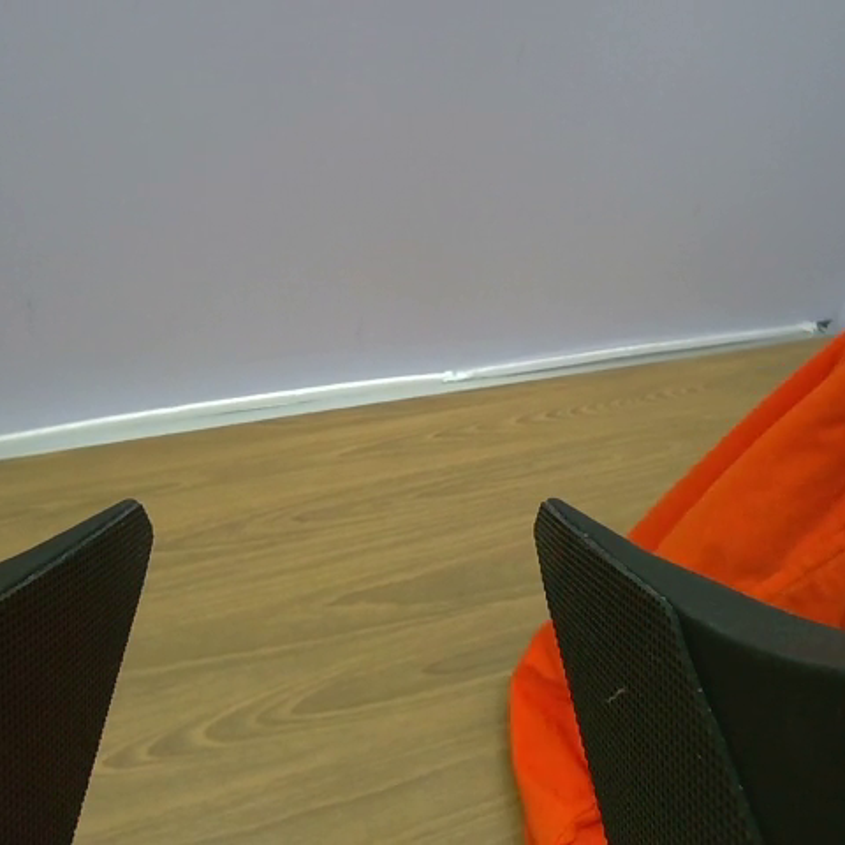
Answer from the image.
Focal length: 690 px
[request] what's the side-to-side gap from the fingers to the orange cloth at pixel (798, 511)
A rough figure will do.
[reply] Right: 18 centimeters.
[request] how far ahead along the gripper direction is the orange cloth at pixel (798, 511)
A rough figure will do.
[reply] 7 centimeters.
